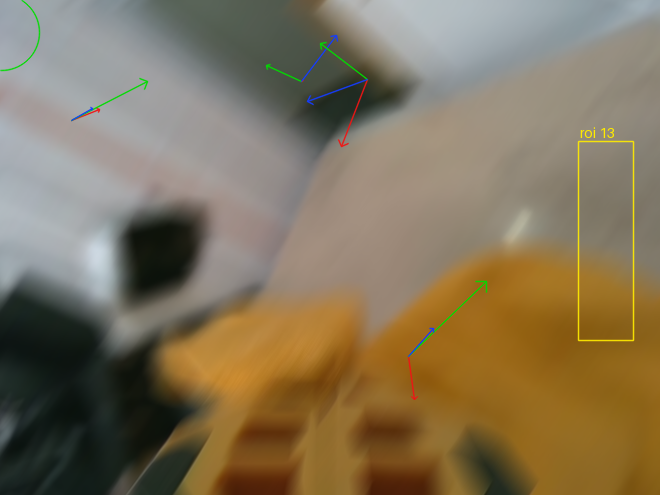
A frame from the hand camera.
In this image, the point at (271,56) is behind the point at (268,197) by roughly 226.6 cm.
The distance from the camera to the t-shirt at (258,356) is 8.6 cm.
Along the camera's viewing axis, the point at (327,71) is 312.4 cm out.
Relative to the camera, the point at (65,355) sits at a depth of 23.0 cm.
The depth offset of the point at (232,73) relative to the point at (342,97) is -227.8 cm.
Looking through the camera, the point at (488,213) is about 44.1 cm away.
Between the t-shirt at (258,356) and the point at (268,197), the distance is 80.0 cm.
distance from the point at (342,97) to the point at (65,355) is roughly 309.5 cm
